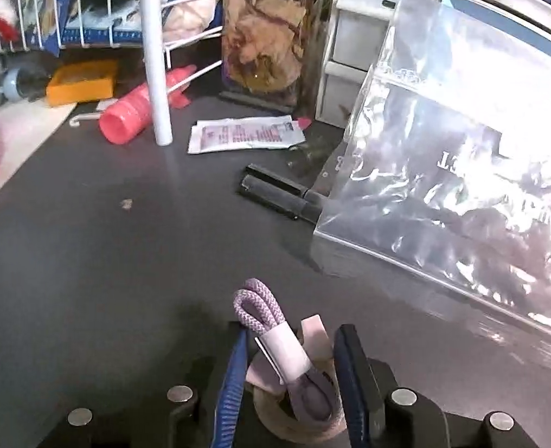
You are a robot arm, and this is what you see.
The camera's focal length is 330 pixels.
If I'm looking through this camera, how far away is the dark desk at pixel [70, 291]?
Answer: 14.9 cm from the camera.
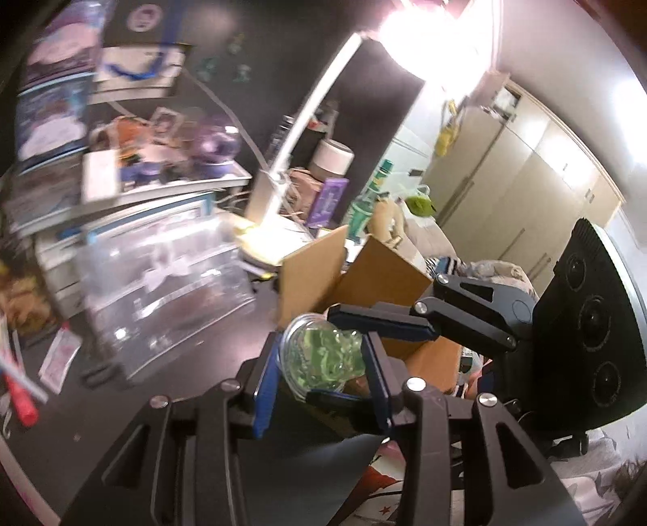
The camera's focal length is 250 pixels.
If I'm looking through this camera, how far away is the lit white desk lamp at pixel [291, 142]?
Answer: 39.5 cm from the camera.
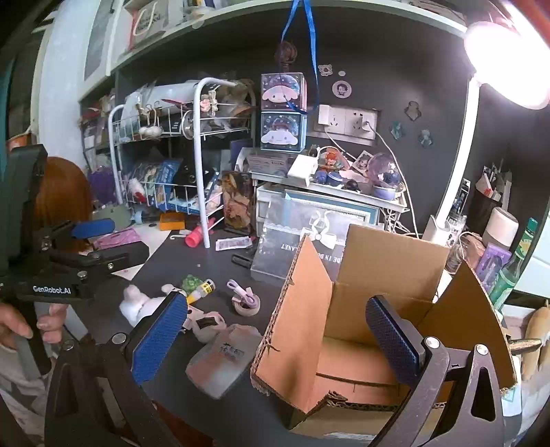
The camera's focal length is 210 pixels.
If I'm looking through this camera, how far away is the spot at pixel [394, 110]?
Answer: 40.1 cm from the camera.
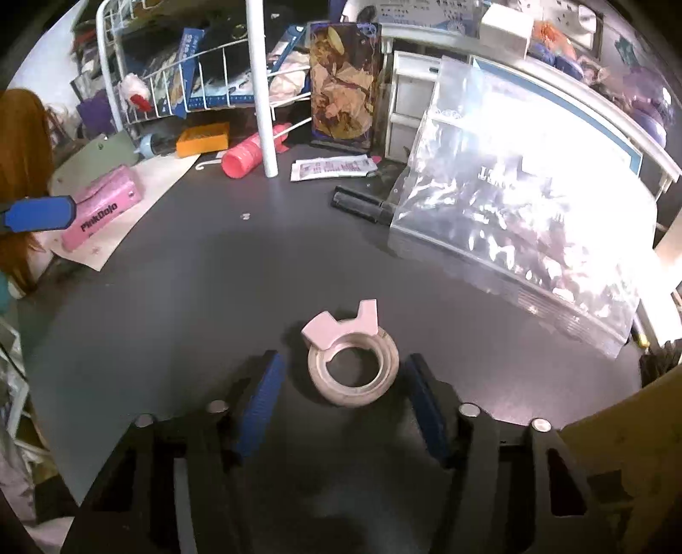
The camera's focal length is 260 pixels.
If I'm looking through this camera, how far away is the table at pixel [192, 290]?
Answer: 15.6 cm from the camera.
